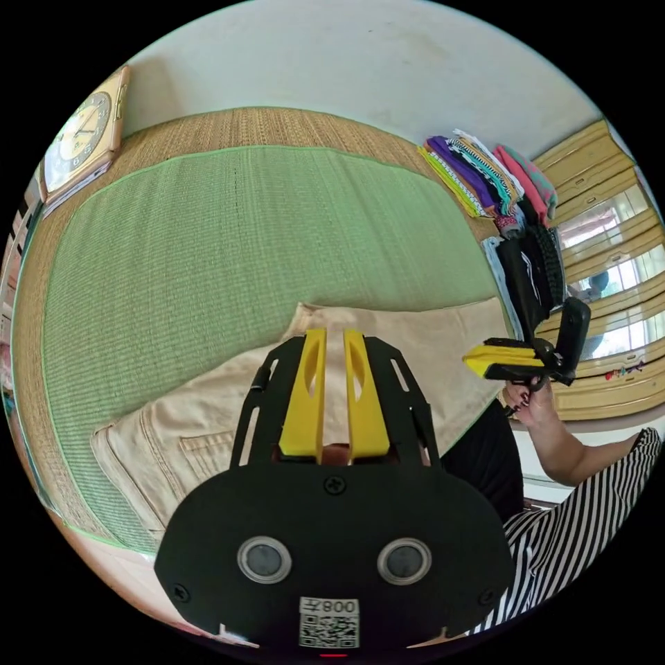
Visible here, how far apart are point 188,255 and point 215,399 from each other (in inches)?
8.32

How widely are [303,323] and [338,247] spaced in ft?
0.51

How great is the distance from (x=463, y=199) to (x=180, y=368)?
3.395 feet

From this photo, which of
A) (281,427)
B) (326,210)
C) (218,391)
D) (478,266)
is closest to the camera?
(281,427)

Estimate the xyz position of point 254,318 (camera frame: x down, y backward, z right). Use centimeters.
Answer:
(-2.8, -24.9, -11.1)

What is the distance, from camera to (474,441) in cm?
38.2

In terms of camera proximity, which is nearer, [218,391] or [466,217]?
[218,391]

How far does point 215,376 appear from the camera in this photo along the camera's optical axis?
0.704 feet

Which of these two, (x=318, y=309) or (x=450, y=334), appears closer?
(x=318, y=309)

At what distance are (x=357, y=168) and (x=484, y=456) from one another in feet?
2.64

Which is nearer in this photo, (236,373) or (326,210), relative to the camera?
(236,373)

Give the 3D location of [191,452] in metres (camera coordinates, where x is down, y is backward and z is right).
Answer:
(0.141, -0.179, -0.182)

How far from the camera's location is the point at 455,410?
13.91 inches

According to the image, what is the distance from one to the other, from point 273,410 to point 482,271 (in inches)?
29.39

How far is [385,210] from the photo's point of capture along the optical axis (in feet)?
1.28

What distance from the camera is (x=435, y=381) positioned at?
339 mm

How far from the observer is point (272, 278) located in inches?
10.54

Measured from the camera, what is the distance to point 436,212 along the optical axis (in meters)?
0.49

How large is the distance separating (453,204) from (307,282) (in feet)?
2.36

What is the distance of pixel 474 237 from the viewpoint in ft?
1.89

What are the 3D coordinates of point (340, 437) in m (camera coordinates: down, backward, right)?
(0.138, -0.256, 0.005)

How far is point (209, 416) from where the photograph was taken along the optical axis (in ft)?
0.66

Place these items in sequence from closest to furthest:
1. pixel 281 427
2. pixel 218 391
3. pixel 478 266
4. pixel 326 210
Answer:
pixel 281 427, pixel 218 391, pixel 326 210, pixel 478 266
